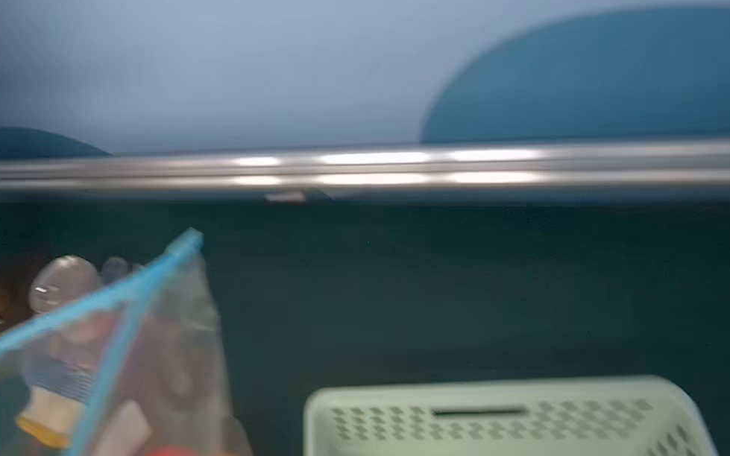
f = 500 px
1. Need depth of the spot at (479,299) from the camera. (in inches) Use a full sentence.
The distance from the camera to the spot at (479,299) is 21.1 inches.
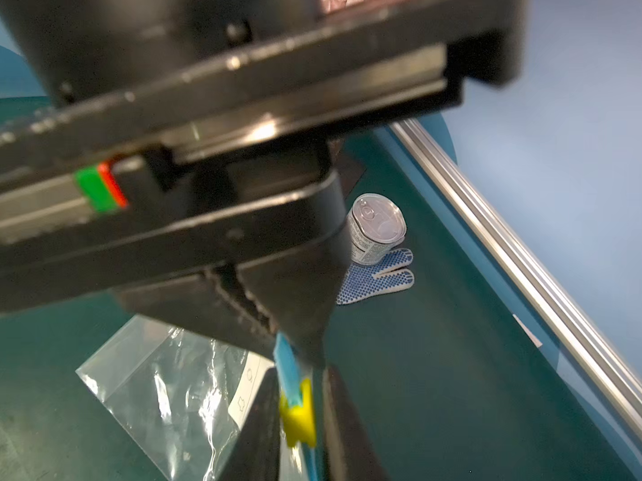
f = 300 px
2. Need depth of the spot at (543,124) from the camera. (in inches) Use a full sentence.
The distance from the camera to the spot at (543,124) is 15.9 inches.
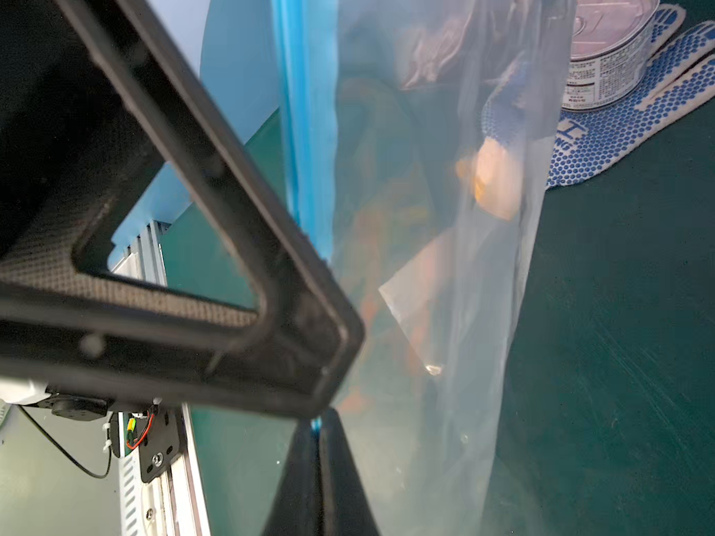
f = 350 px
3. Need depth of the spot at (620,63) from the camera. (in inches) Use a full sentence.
The distance from the camera to the spot at (620,63) is 11.4 inches.
